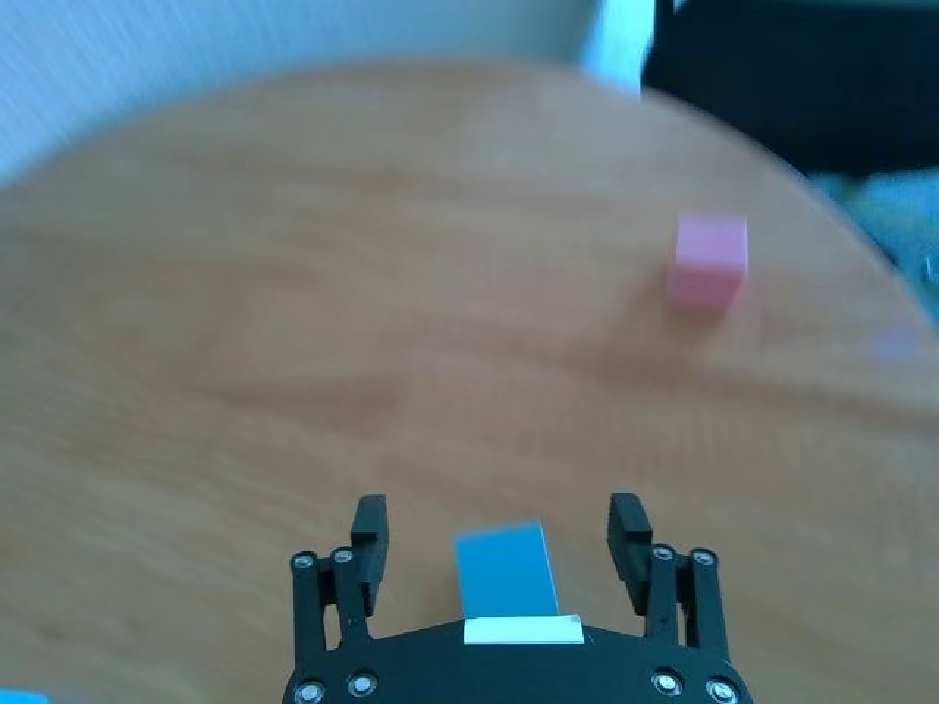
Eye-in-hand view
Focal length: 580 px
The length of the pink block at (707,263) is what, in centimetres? 4.6 cm.
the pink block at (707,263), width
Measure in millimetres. 31 mm.
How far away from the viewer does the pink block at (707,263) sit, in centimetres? 24.9 cm.
